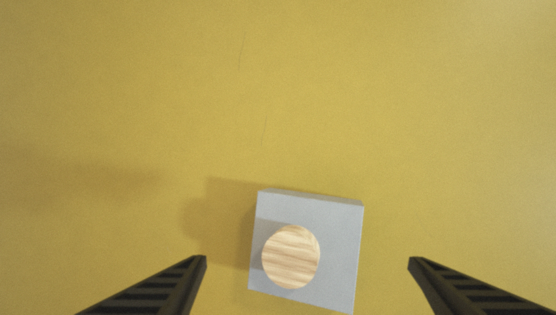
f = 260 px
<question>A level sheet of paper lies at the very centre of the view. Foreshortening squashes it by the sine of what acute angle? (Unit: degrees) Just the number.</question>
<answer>75</answer>
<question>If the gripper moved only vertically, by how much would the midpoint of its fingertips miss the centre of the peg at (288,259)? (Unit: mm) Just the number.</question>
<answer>28</answer>
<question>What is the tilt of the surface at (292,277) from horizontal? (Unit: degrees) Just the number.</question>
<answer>0</answer>
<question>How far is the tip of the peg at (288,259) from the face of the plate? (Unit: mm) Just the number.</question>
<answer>17</answer>
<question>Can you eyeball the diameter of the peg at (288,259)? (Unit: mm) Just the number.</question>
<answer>35</answer>
